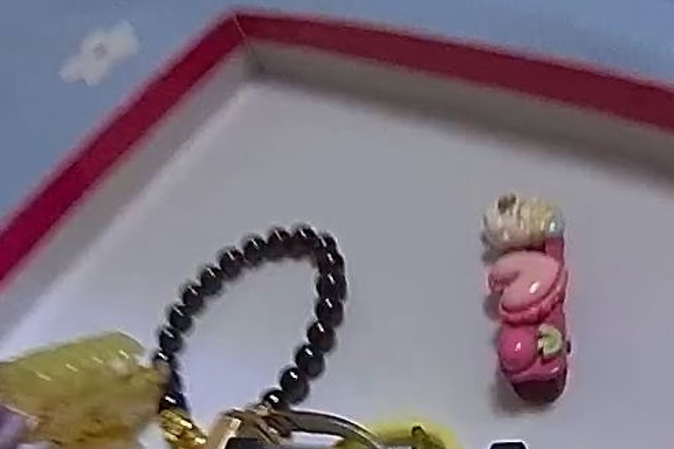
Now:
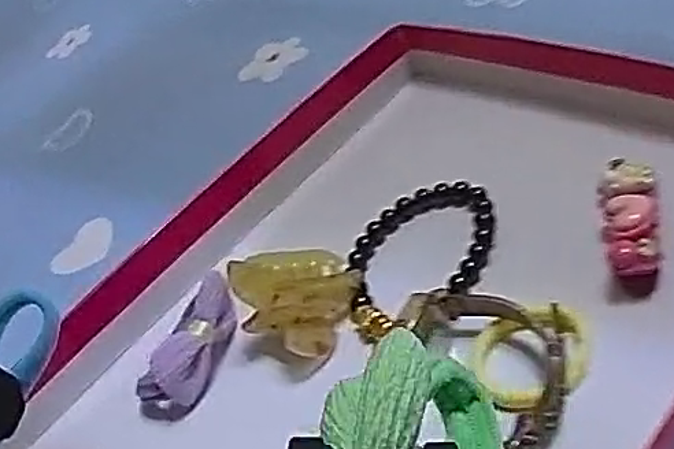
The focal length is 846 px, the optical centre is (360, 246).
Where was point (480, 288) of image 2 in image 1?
[318, 391]
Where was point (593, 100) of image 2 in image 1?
[480, 109]
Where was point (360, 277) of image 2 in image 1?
[171, 366]
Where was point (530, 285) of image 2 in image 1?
[390, 383]
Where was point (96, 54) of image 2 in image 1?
out of view
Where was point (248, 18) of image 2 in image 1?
[80, 1]
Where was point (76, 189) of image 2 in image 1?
out of view
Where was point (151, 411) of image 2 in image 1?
out of view
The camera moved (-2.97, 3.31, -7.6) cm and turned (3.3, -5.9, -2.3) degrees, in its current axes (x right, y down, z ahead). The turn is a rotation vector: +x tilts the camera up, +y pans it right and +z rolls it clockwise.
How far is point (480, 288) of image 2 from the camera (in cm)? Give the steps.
Same point in image 1: (318, 391)
Lens distortion: small
With the camera's turn undone = (318, 391) rotated by (-3.3, 5.9, 2.3) degrees = (398, 442)
Shift in y = 442 − 288 = 154 px
Pixels from centre = 442 − 246 = 196 px
Depth = (focal length × move down − pixels from centre × move ahead) ÷ shift = (846 × 3.31 − 196 × (-7.6)) ÷ 154 = (2800.26 − (-1489.6)) ÷ 154 = 4289.86 ÷ 154 = 27.9 cm
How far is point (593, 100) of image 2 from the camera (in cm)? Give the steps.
Same point in image 1: (480, 109)
Lens distortion: too large to triangulate
Depth ≈ 32.4 cm
